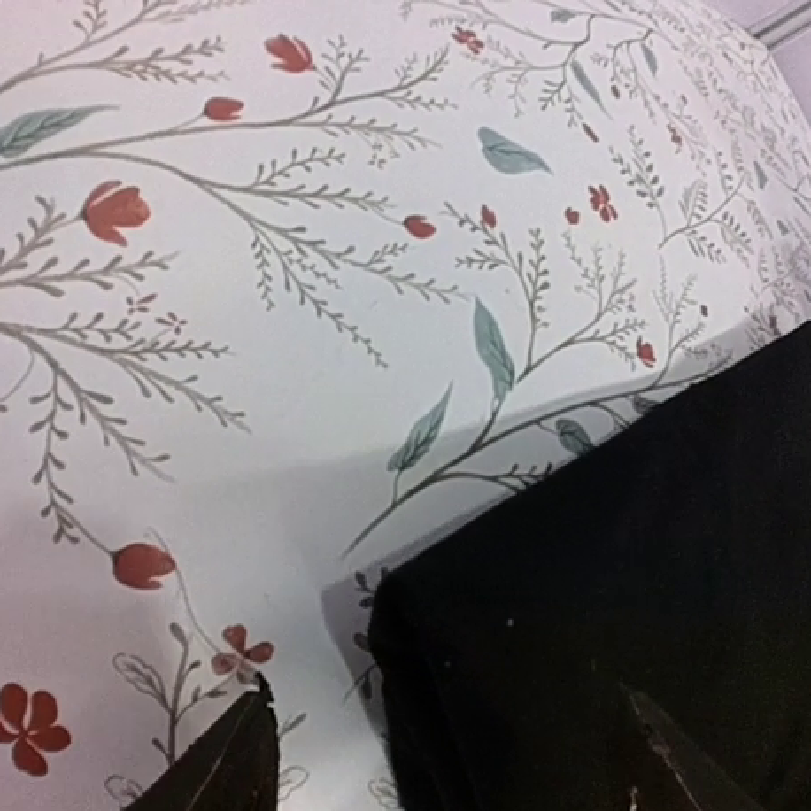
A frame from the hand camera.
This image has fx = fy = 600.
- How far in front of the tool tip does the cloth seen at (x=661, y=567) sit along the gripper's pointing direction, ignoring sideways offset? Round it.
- Approximately 6 centimeters
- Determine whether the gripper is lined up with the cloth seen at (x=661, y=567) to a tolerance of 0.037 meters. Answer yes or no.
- No
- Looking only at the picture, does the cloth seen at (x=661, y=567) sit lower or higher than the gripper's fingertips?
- Higher
